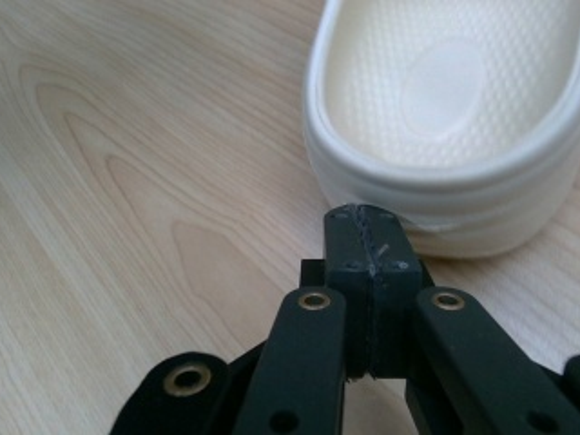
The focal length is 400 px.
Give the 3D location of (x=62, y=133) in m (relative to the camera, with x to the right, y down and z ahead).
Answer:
(-0.118, -0.044, 0.215)

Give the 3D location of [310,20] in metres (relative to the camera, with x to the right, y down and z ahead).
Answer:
(0.011, -0.103, 0.205)

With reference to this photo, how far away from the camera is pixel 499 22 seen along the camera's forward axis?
0.12 metres

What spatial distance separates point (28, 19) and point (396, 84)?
0.912ft

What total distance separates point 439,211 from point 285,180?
73mm

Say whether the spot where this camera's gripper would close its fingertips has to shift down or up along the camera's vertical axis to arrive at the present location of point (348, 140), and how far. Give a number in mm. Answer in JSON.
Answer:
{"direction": "up", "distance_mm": 27}

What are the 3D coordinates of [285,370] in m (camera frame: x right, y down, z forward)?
(-0.001, 0.022, 0.056)

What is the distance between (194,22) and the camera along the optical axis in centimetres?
23.1

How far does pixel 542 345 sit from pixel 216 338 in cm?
10.3

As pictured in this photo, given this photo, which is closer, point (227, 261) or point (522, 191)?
point (522, 191)

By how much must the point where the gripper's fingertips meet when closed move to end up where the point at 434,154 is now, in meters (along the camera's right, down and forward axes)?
(0.025, -0.026, 0.007)

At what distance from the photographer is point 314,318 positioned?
67 mm

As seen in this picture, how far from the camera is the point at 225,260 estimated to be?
15.2cm

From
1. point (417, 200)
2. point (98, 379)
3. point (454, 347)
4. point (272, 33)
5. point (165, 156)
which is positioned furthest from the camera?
point (272, 33)

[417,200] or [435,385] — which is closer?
[435,385]

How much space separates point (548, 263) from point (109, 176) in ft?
0.60

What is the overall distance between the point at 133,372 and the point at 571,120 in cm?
15.7

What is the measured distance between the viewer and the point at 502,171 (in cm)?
9.7

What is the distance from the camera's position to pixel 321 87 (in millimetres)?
123

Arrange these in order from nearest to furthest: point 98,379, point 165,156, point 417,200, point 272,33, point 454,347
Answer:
point 454,347 < point 417,200 < point 98,379 < point 165,156 < point 272,33

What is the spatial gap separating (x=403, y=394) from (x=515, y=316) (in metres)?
0.04

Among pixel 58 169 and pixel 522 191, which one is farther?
pixel 58 169

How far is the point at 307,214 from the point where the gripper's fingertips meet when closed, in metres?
0.04

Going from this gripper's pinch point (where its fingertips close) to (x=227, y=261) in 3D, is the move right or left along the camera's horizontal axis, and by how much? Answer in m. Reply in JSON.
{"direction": "left", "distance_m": 0.042}

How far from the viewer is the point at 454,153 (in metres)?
0.12

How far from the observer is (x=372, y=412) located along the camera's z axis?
0.372ft

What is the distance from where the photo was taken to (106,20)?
0.26 m
